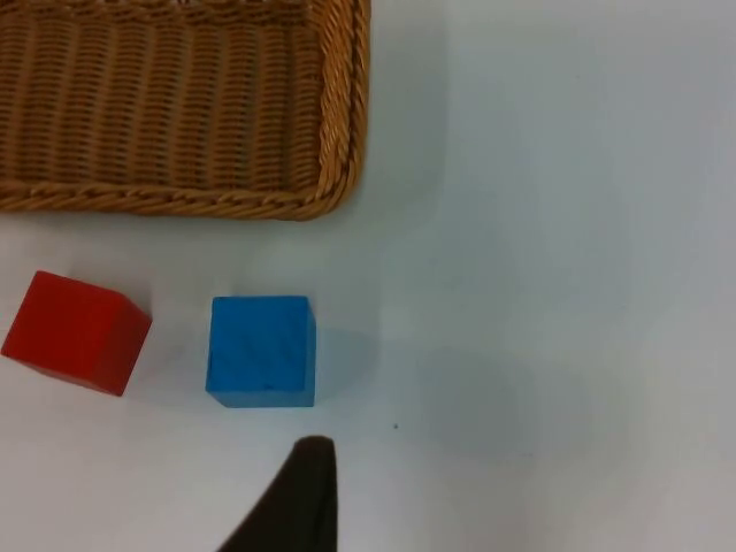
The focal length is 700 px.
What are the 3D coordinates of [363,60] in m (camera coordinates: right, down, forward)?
(-0.002, -0.132, 0.394)

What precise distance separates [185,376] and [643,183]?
0.295m

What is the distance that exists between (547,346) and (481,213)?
3.57 inches

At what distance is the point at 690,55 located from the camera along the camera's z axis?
1.514 ft

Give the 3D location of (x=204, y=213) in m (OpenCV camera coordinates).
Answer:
(-0.084, -0.043, 0.364)

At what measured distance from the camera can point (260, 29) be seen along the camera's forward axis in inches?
18.28

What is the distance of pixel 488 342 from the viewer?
0.398m

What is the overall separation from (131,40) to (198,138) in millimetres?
90

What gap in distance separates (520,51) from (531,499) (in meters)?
0.287

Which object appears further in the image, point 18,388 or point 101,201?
point 18,388

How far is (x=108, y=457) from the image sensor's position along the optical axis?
382 millimetres

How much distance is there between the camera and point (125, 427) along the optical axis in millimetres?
387

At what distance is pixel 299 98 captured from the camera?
0.444 meters

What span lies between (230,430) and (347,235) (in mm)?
133

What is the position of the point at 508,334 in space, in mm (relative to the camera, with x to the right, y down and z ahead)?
(81, 22, 399)

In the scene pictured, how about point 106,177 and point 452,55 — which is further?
point 452,55

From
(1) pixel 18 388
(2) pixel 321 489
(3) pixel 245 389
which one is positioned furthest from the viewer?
(1) pixel 18 388

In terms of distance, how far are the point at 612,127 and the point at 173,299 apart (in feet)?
0.955

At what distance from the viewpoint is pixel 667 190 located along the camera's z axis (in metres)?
0.428

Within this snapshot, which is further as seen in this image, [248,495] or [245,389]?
[248,495]

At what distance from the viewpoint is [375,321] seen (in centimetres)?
40.4

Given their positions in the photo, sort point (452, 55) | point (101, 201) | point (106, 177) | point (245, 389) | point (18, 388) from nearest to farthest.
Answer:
point (245, 389) < point (101, 201) < point (18, 388) < point (106, 177) < point (452, 55)

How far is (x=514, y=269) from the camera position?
1.354 feet
